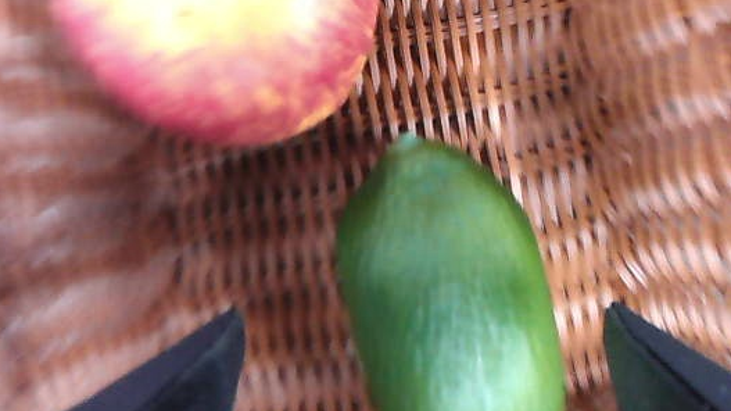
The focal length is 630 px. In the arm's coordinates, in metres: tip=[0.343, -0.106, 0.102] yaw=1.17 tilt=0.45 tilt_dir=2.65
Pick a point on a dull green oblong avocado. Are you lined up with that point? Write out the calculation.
Dull green oblong avocado: at (452, 313)
Going straight down, the gripper lands at: (428, 314)
Error right in the image ≈ 0.006 m
Error up in the image ≈ 0.000 m
Image right, in the arm's axes = (cos(yaw), sin(yaw)) = (cos(1.17), sin(1.17)) = (0.390, 0.921)
Image up, in the arm's axes = (-sin(yaw), cos(yaw)) = (-0.921, 0.390)
Move = error right × image right + error up × image up = 0.006 × (0.390, 0.921) + 0.000 × (-0.921, 0.390) = (0.002, 0.006) m
New position = tip + move = (0.343, -0.106) + (0.002, 0.006) = (0.345, -0.100) m
Distance to move = √(0.002² + 0.006²) = 0.006 m
Lined up (within 0.02 m)? 0.006 < 0.02, so yes
